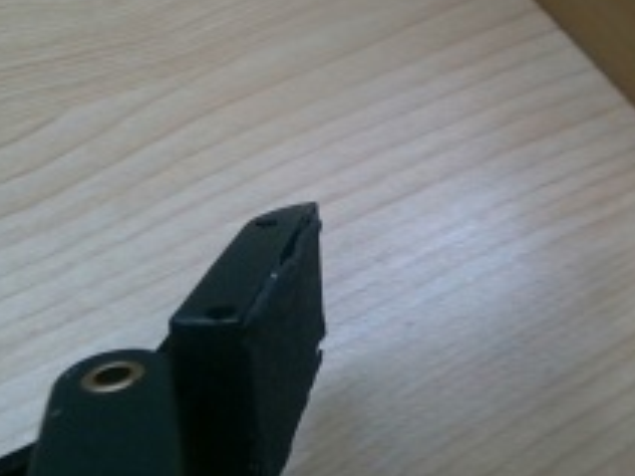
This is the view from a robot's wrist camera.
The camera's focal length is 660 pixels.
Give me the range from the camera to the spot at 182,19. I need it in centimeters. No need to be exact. The depth is 17cm.
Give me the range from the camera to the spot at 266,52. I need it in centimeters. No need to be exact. The depth is 16cm.
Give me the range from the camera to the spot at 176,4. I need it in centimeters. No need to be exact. The depth is 17cm.
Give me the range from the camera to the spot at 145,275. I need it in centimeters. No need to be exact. The depth is 14cm.
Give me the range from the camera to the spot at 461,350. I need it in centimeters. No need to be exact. The depth is 12cm.
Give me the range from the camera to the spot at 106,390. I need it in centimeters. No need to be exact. The depth is 7cm.
